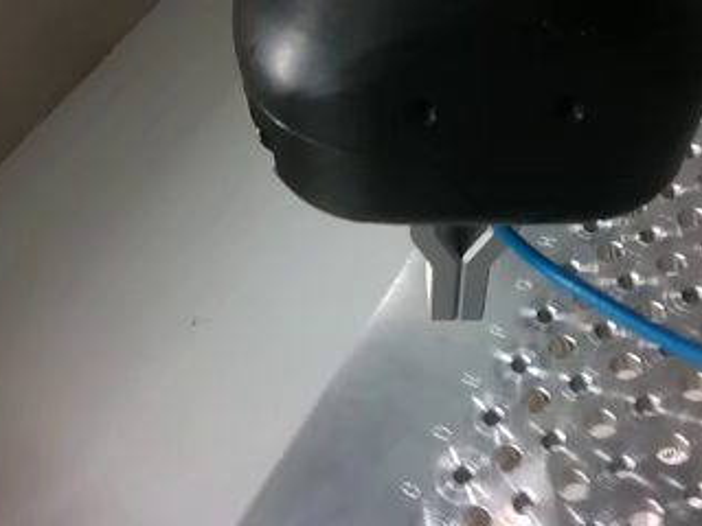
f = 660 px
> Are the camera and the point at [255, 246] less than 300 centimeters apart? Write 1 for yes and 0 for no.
1
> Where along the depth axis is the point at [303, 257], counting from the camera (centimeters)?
Close to 132.8 centimeters.
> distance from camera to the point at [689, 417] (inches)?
It's roughly 7.0 inches from the lens.
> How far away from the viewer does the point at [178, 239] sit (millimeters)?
It's roughly 1541 millimeters from the lens.
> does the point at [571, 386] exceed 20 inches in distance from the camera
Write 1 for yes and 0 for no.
0
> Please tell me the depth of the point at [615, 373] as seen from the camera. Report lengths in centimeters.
Around 19.5 centimeters.
